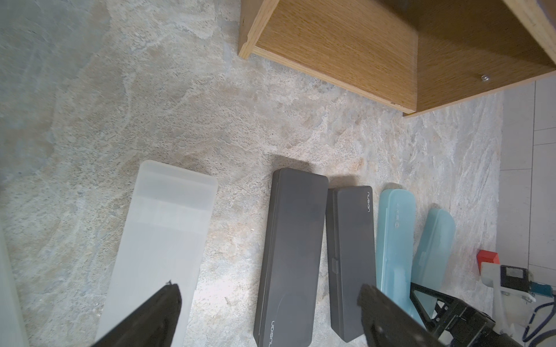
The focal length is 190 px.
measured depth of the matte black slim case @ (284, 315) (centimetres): 22
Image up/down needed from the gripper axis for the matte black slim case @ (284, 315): down
